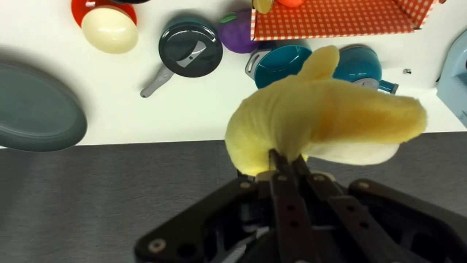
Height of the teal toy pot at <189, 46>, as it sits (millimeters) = 33
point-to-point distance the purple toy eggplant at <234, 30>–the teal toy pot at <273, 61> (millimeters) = 134
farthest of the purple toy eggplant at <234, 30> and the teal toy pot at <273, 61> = teal toy pot
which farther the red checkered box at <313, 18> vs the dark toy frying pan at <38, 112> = dark toy frying pan
